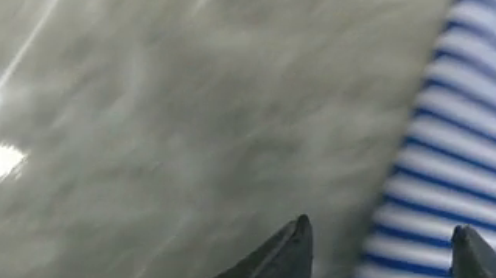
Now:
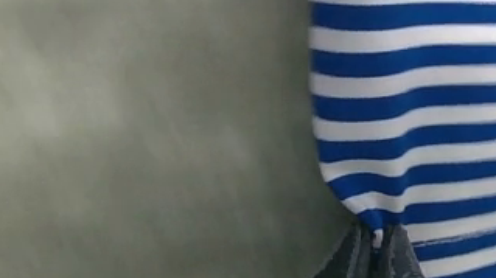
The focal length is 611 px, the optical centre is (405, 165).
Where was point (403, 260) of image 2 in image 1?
on the gripper
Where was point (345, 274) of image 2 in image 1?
on the gripper
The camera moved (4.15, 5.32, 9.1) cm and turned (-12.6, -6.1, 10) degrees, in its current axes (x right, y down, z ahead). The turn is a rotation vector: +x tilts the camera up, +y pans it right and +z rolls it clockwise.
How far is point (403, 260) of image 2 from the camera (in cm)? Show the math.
In image 1: it moves with the camera, so can't triangulate
Estimated depth ≈ 11.7 cm
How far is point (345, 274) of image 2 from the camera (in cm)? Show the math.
In image 1: it moves with the camera, so can't triangulate
Estimated depth ≈ 10.7 cm
